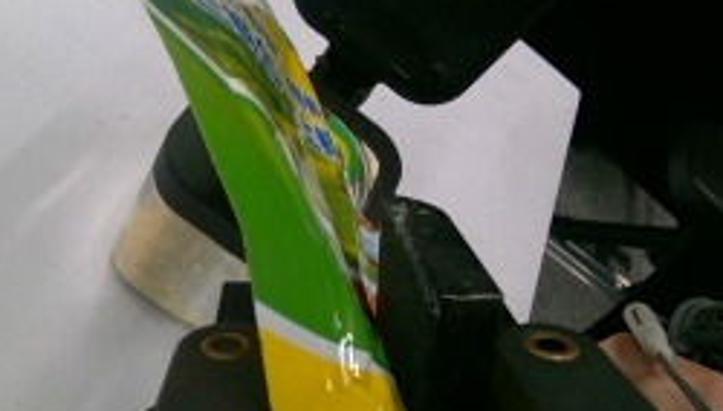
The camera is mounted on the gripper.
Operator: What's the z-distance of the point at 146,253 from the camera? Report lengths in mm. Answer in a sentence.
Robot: The point at 146,253 lies at roughly 219mm from the camera.
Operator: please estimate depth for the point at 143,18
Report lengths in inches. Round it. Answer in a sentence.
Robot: The distance between the lens and the point at 143,18 is 12in.
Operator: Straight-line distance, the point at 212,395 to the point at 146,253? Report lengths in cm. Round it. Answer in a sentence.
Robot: The estimated distance from the point at 146,253 to the point at 212,395 is 16cm.
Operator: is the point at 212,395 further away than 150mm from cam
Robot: no
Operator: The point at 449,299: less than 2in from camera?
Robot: no
